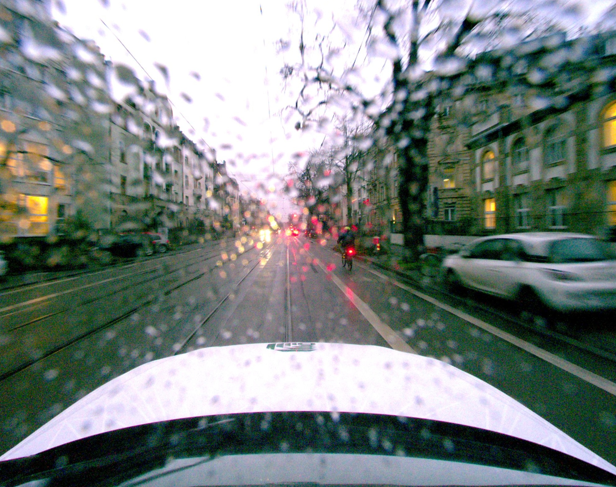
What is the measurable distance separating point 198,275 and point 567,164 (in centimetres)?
1943

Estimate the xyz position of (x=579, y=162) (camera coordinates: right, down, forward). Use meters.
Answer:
(13.63, -4.07, 16.06)

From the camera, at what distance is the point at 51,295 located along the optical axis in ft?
23.8

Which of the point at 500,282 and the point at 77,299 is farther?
the point at 77,299

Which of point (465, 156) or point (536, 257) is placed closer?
point (536, 257)

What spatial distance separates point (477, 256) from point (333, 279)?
3976 millimetres

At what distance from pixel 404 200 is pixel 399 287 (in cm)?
469

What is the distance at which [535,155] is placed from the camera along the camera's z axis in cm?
1878

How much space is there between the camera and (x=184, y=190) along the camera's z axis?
4741 centimetres

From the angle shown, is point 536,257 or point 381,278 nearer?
point 536,257

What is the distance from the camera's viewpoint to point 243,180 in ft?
154

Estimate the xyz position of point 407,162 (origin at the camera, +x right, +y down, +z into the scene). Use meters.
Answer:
(3.76, -3.08, 11.70)

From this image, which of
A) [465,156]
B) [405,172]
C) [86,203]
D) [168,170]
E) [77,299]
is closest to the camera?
[77,299]

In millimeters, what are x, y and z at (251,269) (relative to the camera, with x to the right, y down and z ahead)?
(-2230, 1001, 11550)

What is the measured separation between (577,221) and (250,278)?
1716 centimetres

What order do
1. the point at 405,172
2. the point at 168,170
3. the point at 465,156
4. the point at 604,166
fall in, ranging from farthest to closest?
the point at 168,170
the point at 465,156
the point at 604,166
the point at 405,172

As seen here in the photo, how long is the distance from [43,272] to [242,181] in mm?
37212

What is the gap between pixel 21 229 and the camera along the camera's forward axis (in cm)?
1920

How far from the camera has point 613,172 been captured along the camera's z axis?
1455cm

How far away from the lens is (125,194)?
30441 mm

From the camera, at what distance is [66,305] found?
6064 millimetres

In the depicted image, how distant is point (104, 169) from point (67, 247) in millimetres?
10130

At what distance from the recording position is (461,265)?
24.2 feet
